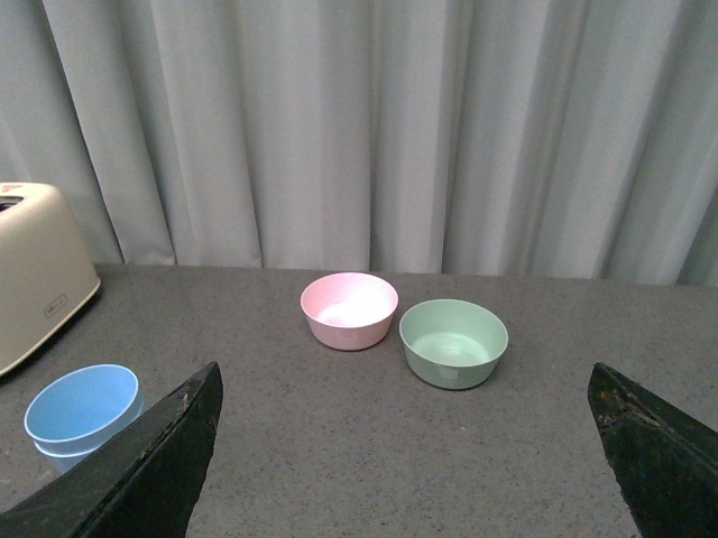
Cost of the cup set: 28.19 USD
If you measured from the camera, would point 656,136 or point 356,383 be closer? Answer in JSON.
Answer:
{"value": "point 356,383"}
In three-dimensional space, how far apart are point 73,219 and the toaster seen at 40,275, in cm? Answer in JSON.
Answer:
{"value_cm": 9.2}
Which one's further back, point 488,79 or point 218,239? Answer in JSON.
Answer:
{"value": "point 218,239"}
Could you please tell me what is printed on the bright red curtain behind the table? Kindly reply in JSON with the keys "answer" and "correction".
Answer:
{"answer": null, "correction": "The curtain is grey rather than bright red, and no print is visible on it."}
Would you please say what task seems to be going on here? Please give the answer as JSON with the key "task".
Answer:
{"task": "Possibly picking up, moving or stacking the coloured cups on the table, though a single photo does not make this certain."}
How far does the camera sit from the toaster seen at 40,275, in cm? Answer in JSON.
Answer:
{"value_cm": 52.9}
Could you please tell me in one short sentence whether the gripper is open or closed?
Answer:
The gripper is open.
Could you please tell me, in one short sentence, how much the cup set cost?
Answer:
The cup set cost 28.19 USD.
